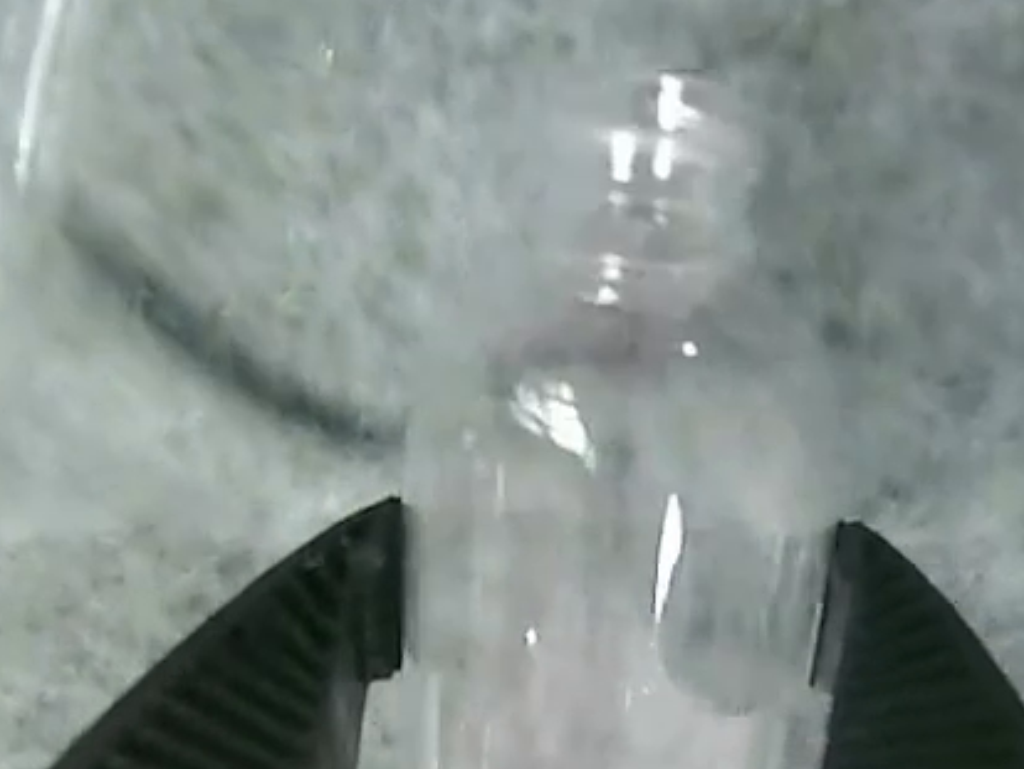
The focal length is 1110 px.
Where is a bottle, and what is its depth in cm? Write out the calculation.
Position in the image: (676, 503)
Endpoints: (414, 518), (830, 513)
Span in the image = √((830 - 414)² + (518 - 513)²) = 416 px
Physical span ≈ 5.0 cm
Distance = focal length · physical span / span in the image = 1110 · 5.0 / 416 = 13.3 cm
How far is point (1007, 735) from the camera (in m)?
0.10
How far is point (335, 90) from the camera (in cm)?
11.4
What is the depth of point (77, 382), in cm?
13.3
